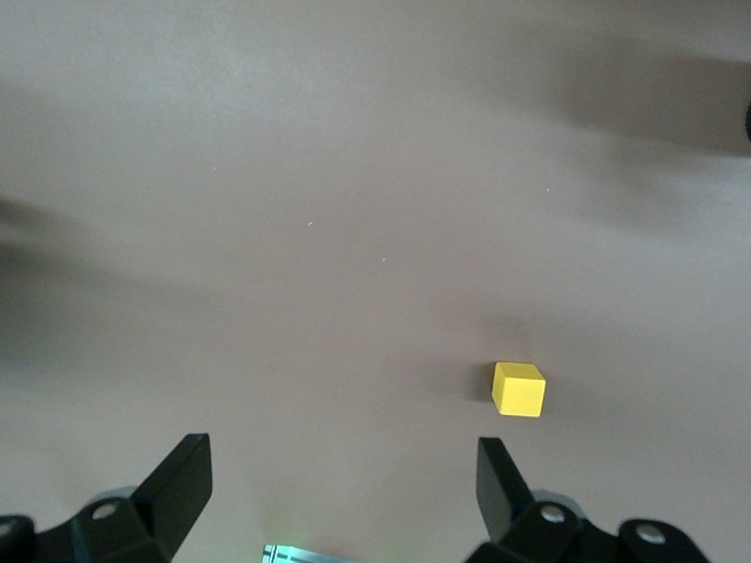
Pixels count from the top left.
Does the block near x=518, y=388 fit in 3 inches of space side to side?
yep
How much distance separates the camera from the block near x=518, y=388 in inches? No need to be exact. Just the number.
22
